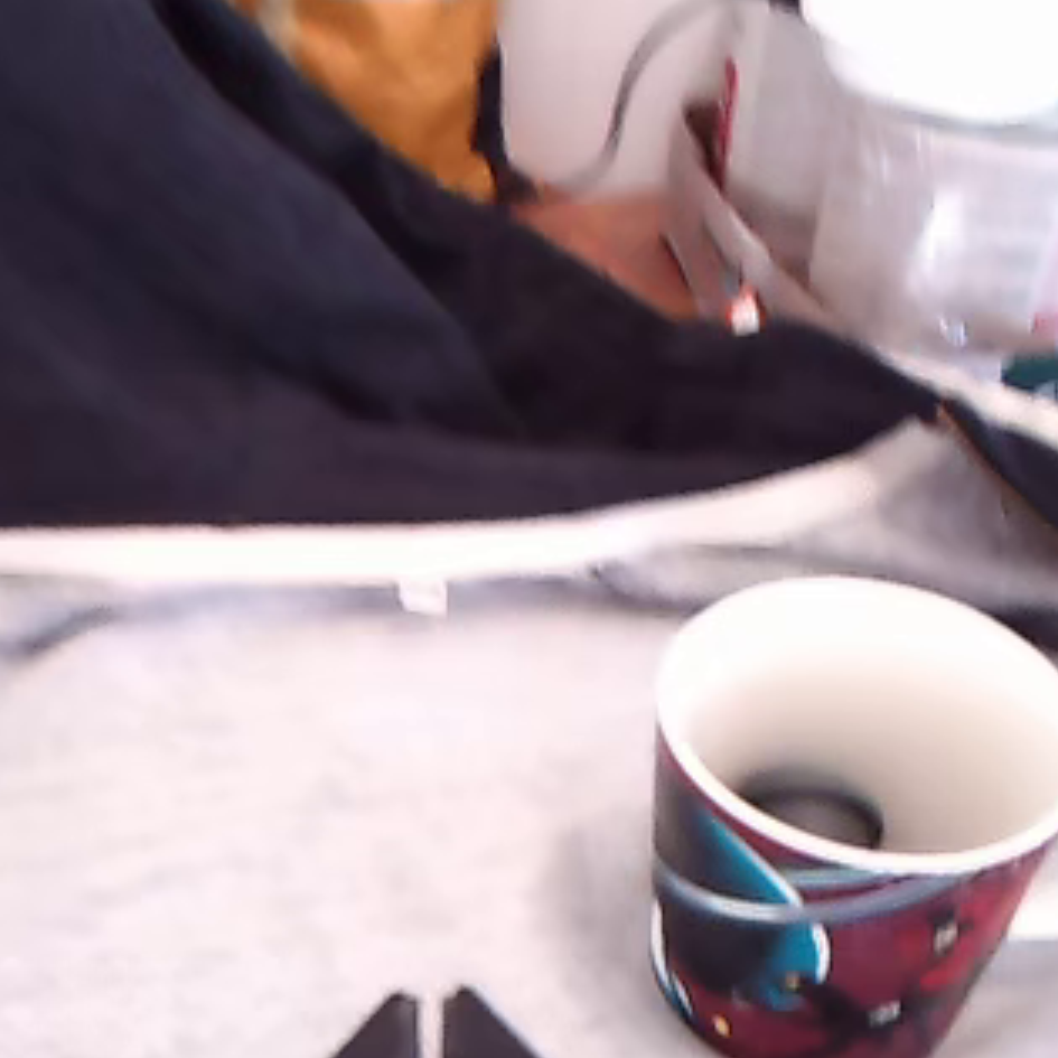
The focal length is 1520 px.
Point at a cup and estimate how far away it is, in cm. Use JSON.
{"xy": [874, 764], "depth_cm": 35.2}
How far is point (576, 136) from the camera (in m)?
0.643
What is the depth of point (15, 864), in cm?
37.1
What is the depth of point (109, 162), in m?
0.422
